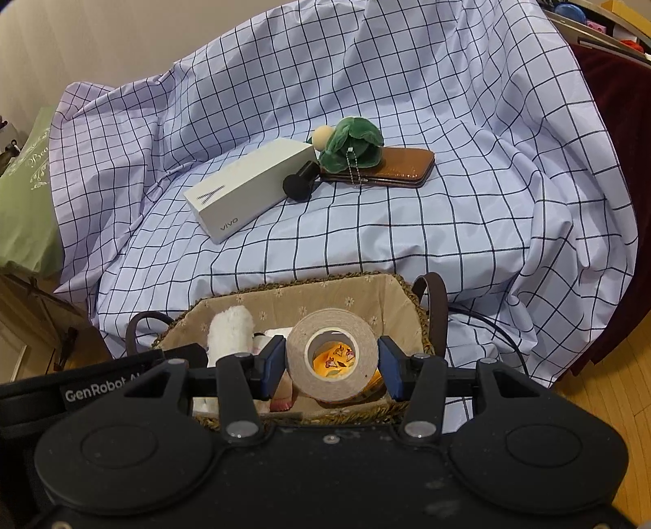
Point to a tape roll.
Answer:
(332, 358)

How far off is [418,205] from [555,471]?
0.31 metres

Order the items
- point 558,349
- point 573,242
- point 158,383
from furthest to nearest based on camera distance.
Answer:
point 558,349 > point 573,242 > point 158,383

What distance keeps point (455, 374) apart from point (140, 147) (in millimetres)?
672

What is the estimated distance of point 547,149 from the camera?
0.29 meters

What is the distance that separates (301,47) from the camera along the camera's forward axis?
1.563 ft

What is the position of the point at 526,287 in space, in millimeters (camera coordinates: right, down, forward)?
(210, 21, 284)

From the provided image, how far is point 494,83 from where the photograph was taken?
349 millimetres

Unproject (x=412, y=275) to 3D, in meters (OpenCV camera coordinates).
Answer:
(0.079, 0.007, 0.299)

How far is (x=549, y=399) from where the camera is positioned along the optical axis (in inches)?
2.23

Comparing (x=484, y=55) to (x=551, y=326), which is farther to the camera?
(x=484, y=55)

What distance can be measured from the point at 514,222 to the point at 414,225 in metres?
0.11

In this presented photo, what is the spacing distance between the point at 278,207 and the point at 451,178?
228 millimetres

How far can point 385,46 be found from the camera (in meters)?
0.44

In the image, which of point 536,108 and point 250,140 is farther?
point 250,140

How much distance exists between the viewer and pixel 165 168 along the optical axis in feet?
1.91

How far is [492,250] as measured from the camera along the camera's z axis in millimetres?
274

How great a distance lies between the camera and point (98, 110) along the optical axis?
1.568 ft
